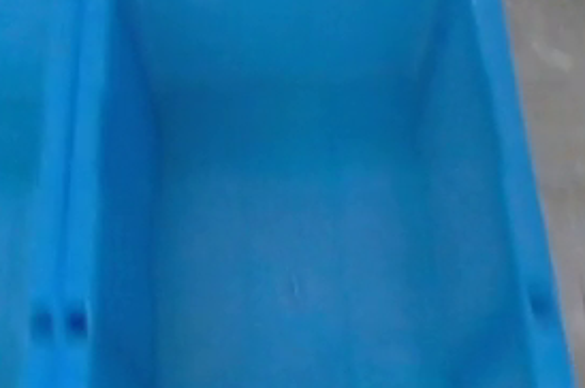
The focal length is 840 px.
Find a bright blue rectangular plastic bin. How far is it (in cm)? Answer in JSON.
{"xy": [308, 250], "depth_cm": 37.8}
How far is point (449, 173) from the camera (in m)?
0.339
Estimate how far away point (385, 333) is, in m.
0.359
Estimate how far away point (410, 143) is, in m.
0.394
